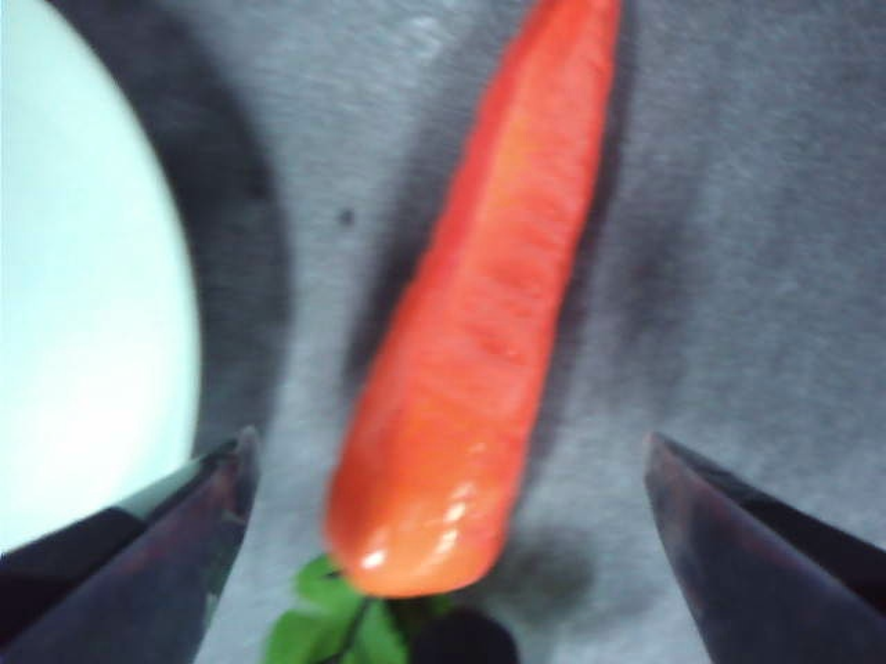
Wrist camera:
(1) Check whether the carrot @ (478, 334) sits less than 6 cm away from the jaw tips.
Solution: Yes
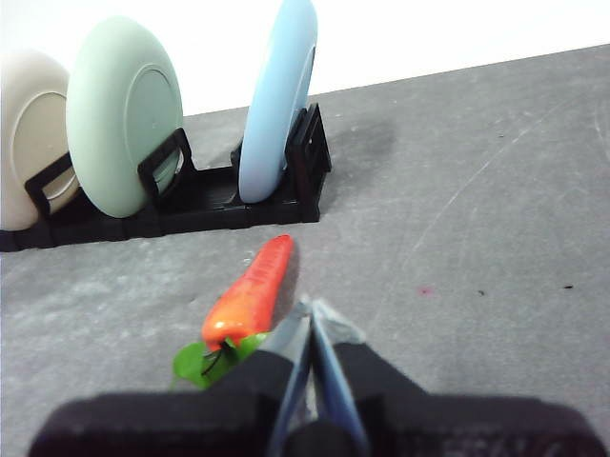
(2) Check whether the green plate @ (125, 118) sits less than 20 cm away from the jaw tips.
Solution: No
